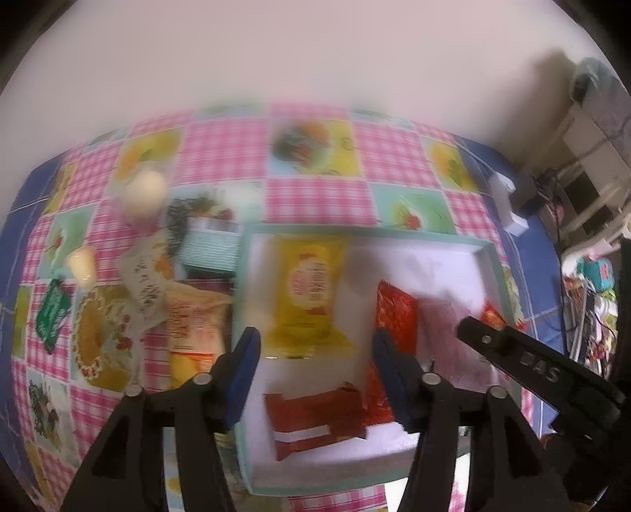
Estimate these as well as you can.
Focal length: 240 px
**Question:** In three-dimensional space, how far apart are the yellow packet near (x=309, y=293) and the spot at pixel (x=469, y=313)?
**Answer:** 15.4 centimeters

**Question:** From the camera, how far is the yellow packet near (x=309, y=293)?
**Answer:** 16.9 centimeters

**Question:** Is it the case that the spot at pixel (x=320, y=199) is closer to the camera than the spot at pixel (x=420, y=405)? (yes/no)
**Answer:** no

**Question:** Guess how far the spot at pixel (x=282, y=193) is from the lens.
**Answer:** 26.3 centimeters

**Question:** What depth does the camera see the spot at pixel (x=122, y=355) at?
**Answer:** 17.1 centimeters

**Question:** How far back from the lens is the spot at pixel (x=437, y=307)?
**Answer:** 20.2 centimeters

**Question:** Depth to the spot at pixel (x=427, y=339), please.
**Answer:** 20.5 centimeters

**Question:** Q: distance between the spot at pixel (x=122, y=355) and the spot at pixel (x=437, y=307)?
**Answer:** 30.7 centimeters

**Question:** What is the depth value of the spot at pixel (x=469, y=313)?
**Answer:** 19.5 centimeters

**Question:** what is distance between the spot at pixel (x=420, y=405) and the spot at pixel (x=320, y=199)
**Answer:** 23.8 centimeters

